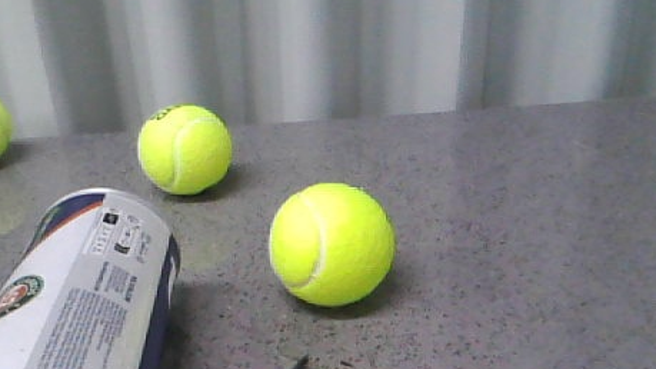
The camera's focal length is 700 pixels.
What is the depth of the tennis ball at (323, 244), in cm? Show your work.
Real span: about 6.6 cm
Endpoints: (269, 244), (393, 244)
Span in the image = 393 - 269 = 124 px
Depth = focal length * real span / span in the image = 700 * 6.6 / 124 = 37.3 cm
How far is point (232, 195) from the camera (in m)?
0.522
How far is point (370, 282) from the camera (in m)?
0.366
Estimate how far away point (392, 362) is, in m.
0.344
